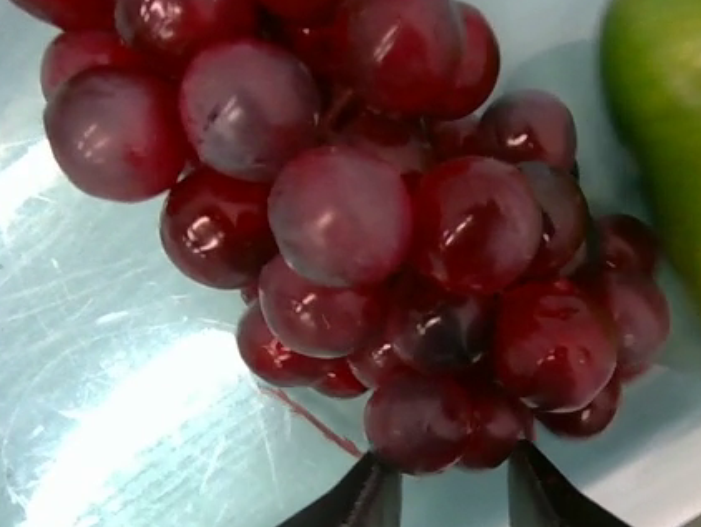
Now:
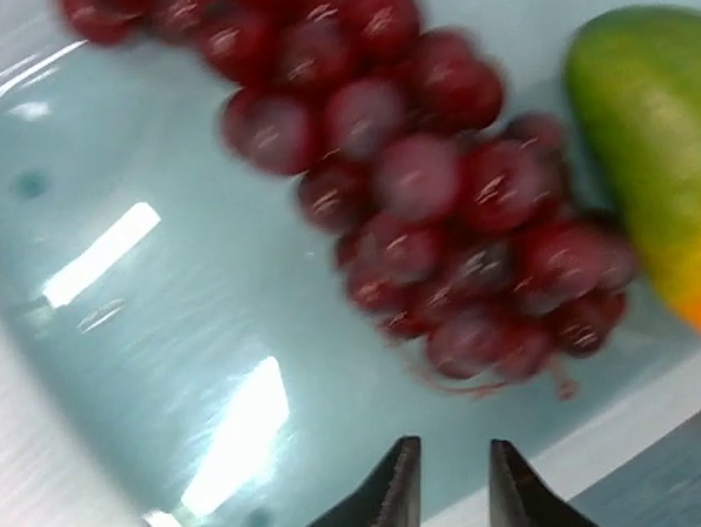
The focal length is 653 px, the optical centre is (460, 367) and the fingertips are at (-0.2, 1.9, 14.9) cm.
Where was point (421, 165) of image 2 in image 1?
[340, 200]
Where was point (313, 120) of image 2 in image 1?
[167, 106]
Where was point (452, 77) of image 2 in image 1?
[406, 42]
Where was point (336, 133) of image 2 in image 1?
[198, 133]
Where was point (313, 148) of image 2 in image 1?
[168, 156]
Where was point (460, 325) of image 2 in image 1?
[410, 408]
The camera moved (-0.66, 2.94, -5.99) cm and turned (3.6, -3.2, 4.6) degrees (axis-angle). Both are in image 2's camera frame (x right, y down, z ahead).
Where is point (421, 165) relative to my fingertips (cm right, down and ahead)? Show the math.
Match in image 1: (340, 200)
Lens distortion: small
Corrected for the turn = (340, 200) rotated by (-3.6, 3.2, -4.6) degrees = (368, 253)
Shift in y = 253 - 165 = 88 px
Pixels from centre = 253 - 367 = -114 px
Depth = (focal length * move down - pixels from centre * move ahead) / shift = (653 * 2.94 - (-114) * (-5.99)) / 88 = (1919.82 - 682.86) / 88 = 1236.96 / 88 = 14.1 cm
Right of the camera = (x - centre x) * depth / focal length = (421 - 460) * 14.1 / 653 = -0.8 cm
Down from the camera = (y - centre y) * depth / focal length = (165 - 367) * 14.1 / 653 = -4.4 cm
From the fingertips = (right, down, depth) - fingertips = (-0.8, -4.4, 14.1) - (-0.2, 1.9, 14.9) = (-0.6, -6.3, -0.8) cm
Between the fingers? no
